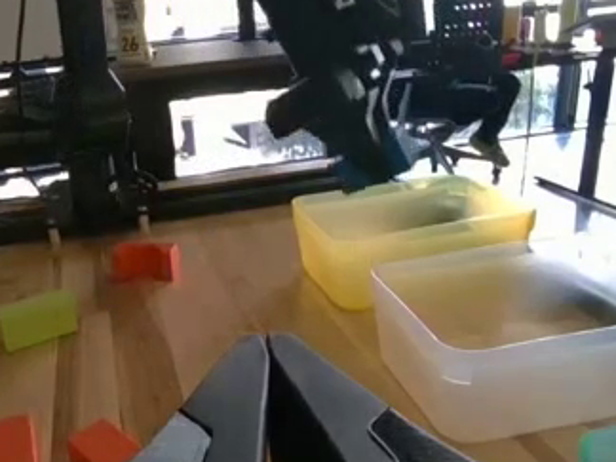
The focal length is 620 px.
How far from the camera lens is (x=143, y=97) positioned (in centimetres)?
107.7

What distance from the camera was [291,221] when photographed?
73.6cm

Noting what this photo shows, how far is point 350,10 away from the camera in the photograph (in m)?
0.49

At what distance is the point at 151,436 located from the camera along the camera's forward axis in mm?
372

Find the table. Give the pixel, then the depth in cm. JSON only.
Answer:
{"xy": [160, 356], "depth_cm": 45.8}

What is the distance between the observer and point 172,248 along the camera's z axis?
0.59 meters

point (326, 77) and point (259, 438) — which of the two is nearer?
point (259, 438)

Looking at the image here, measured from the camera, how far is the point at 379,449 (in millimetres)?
66

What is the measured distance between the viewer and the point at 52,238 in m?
0.68

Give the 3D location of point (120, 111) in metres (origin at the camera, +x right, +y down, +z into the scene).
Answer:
(-0.215, -0.138, 0.687)

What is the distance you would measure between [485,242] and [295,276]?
0.557ft

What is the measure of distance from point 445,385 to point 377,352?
117 millimetres

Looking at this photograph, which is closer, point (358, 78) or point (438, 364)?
point (438, 364)

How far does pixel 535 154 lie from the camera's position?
11.904 feet

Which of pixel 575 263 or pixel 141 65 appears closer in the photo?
pixel 575 263

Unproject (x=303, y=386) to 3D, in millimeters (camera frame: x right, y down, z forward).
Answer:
(-1, 21, 82)

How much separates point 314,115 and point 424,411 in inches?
9.00

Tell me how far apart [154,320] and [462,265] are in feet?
0.83

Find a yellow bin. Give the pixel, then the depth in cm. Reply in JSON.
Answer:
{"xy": [411, 236], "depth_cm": 51.6}

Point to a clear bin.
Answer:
(550, 331)
